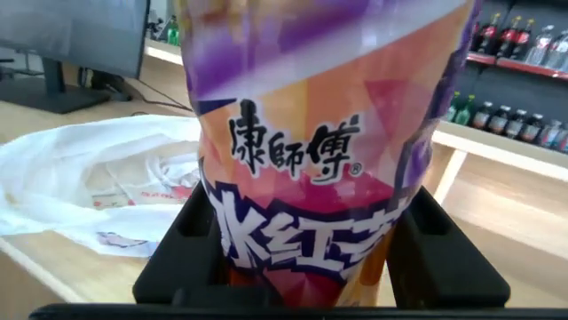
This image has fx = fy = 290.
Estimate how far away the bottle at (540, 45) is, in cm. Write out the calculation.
Real size: about 25.9 cm
Opposite edges: (531, 64), (551, 25)
Size in pixels = sqrt((551 - 531)^2 + (64 - 25)^2) = 44 px
Depth = focal length * real size / size in pixels = 290 * 25.9 / 44 = 170.7 cm
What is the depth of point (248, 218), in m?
0.07
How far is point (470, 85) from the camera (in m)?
1.93
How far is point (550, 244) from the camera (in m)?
0.53
